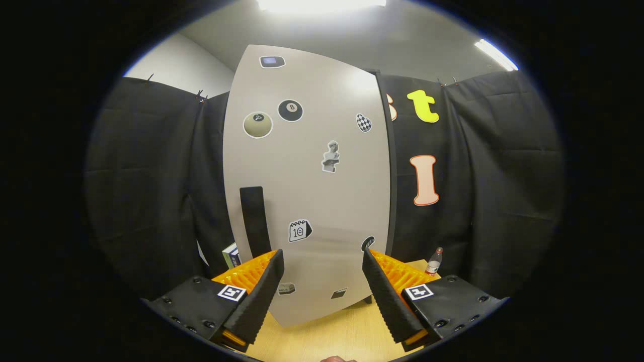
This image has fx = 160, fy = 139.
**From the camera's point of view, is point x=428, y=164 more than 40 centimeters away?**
Yes

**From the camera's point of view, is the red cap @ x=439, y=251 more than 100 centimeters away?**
No

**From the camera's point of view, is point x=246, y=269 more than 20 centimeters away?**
No

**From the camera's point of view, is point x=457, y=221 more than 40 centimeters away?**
Yes

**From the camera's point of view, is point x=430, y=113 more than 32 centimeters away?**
Yes

